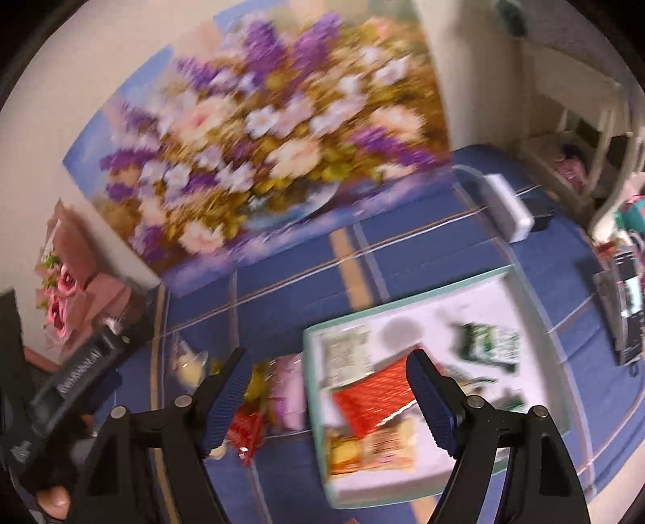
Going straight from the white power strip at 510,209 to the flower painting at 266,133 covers 35.9 cm.
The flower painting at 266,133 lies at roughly 28.1 cm from the camera.
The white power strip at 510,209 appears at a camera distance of 27.3 cm.
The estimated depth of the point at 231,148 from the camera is 28.6 cm.
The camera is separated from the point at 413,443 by 21.2 cm.
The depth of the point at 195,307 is 44.2 cm.
